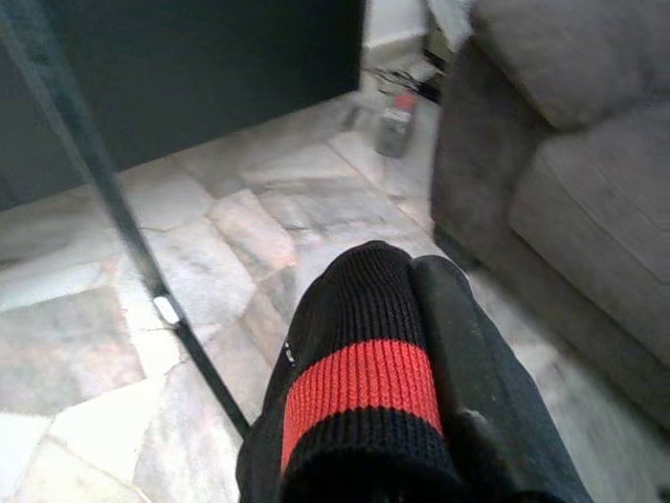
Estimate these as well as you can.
The depth at the spot at pixel (x=193, y=223) is 41.1 inches.
Between the spot at pixel (x=536, y=247) and the spot at pixel (x=333, y=49), the object deeper in the scene is the spot at pixel (x=333, y=49).
Seen from the camera, the spot at pixel (x=90, y=406) lies at a depth of 29.8 inches.
Seen from the camera, the spot at pixel (x=24, y=311) lies at a depth of 34.5 inches.
The distance between the lens and the spot at pixel (x=391, y=214) is 42.7 inches.
The direct distance between the spot at pixel (x=24, y=311) and the spot at pixel (x=90, y=406) works out to 11.0 inches.
The vector from the spot at pixel (x=333, y=49) to the spot at pixel (x=193, y=223) has a length of 20.6 inches.
The spot at pixel (x=364, y=183) appears at a camera distance of 45.5 inches.
